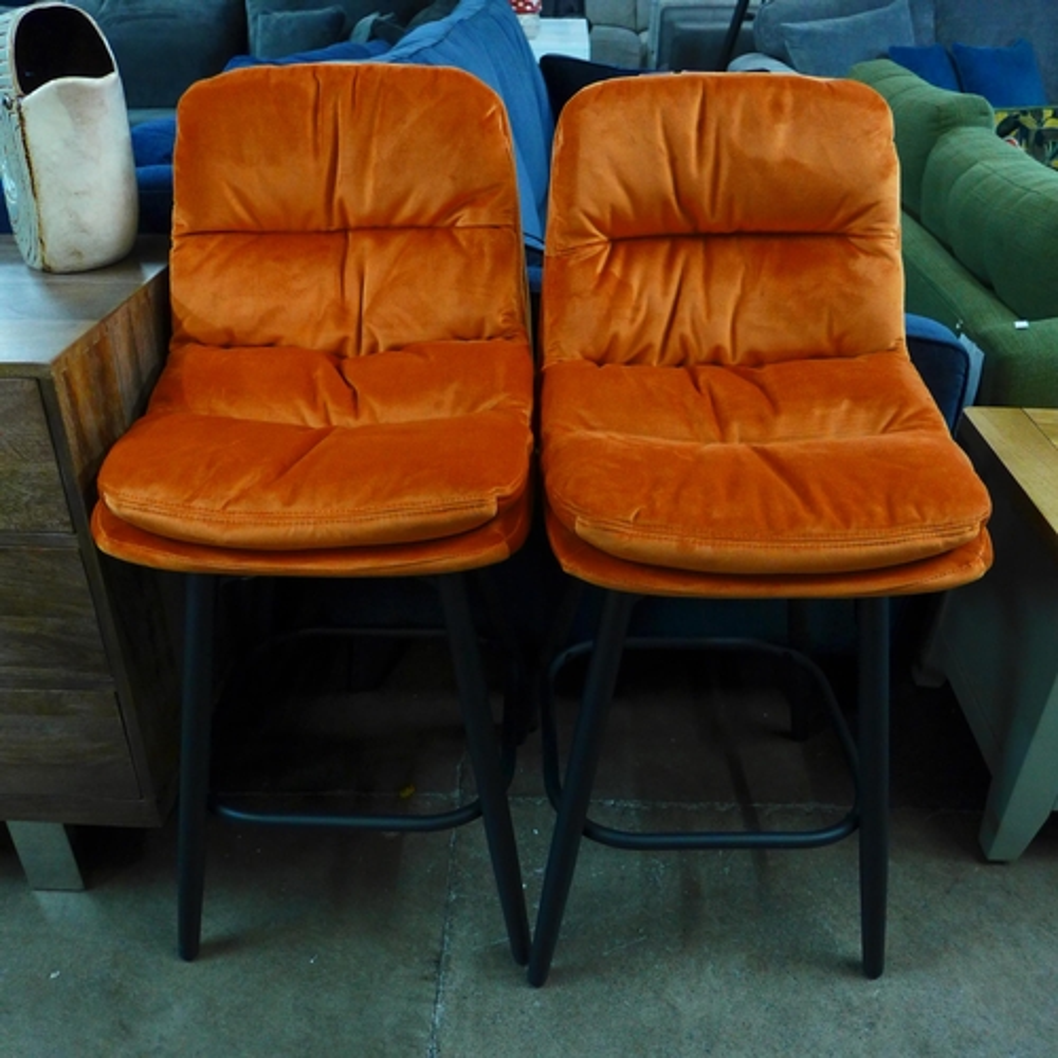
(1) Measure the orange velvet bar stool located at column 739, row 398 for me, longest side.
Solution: 3.5 feet
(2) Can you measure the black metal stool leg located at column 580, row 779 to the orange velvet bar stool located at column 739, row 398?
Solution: 1.5 feet
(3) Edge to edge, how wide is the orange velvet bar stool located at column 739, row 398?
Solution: 1.4 feet
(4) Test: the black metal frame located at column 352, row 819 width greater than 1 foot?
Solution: Yep
